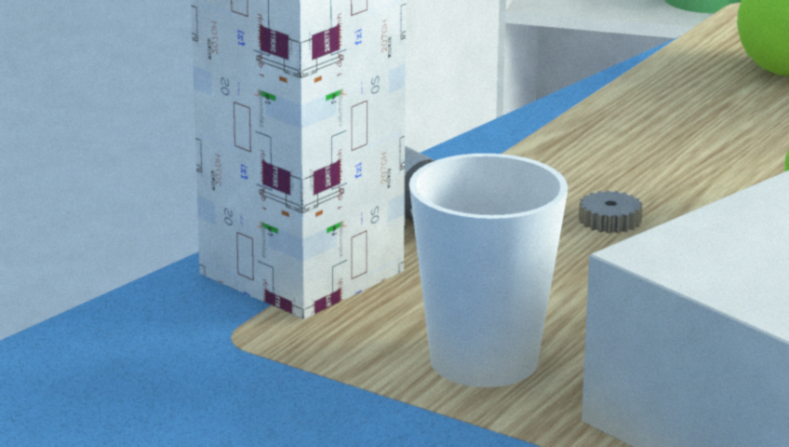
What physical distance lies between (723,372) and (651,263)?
2.33 inches

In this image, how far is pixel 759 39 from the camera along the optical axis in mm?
1361

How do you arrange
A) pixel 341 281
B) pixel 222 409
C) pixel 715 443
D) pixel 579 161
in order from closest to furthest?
pixel 715 443, pixel 222 409, pixel 341 281, pixel 579 161

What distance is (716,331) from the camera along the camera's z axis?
0.94 metres

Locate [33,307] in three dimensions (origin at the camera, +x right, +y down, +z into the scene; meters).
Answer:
(-0.466, 0.109, 3.050)

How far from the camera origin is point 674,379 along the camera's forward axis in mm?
968

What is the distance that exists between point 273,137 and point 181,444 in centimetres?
15.7

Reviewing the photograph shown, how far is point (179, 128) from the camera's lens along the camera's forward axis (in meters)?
3.59

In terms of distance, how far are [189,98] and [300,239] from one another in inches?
103.93

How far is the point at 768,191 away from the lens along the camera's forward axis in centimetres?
104.3

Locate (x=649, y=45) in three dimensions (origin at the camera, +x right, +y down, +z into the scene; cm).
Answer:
(30.0, -20.9, 277.6)

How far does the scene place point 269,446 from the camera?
99.9 cm

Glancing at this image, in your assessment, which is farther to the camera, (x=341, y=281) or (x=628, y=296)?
(x=341, y=281)

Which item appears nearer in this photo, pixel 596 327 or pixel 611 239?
pixel 596 327

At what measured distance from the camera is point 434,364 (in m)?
1.06

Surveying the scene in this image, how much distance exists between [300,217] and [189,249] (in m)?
2.14

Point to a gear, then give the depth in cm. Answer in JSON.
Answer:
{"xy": [610, 211], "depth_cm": 119.2}

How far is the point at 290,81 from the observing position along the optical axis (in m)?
1.06
